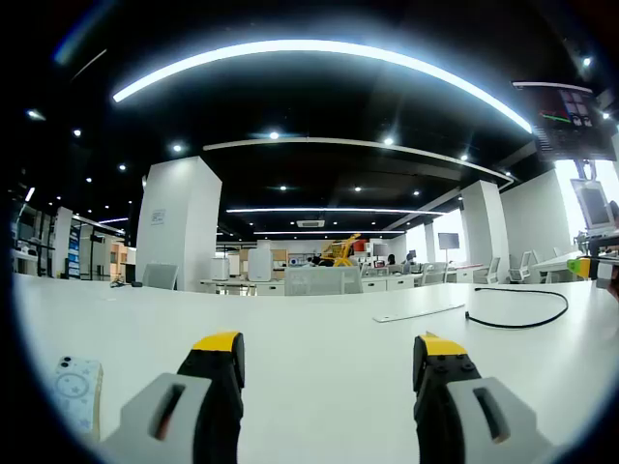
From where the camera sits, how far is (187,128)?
7.294 ft

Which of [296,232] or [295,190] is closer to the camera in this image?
[295,190]

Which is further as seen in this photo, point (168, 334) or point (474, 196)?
point (474, 196)

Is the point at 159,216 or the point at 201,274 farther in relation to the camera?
the point at 201,274

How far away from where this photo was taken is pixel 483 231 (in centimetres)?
338.7

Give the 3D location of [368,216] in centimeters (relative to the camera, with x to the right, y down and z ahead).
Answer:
(126.2, -61.3, 572.8)

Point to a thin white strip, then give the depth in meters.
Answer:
(419,313), 0.493 meters

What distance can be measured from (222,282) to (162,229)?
48.27 inches

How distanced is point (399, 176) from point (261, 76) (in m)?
3.422

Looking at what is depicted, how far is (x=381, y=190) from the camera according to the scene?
4.875 m

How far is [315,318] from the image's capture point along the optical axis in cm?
55.2

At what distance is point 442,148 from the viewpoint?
2955mm

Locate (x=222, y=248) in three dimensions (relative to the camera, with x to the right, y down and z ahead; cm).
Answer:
(-305.8, 34.2, 559.7)

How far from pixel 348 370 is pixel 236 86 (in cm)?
270.5

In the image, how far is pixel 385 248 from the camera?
560.4 cm

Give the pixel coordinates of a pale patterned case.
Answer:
[77,391]

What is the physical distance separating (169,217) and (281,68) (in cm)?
237.6

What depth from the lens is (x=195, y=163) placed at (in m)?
2.384

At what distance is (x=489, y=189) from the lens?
3.332 metres
